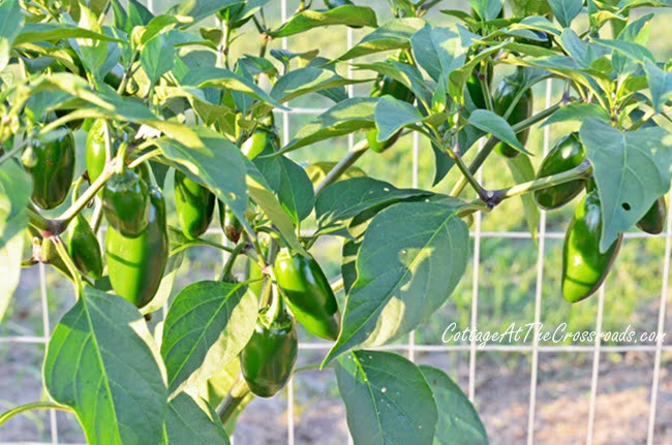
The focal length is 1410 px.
In real life, the green leaf at (402, 272) is about 11.8 cm long.
A straight line from the green leaf at (402, 272) to the green pepper at (140, 255) would be 15.2 cm long.
To fit around the green pepper at (140, 255), the fingers should spread 3.6 cm.
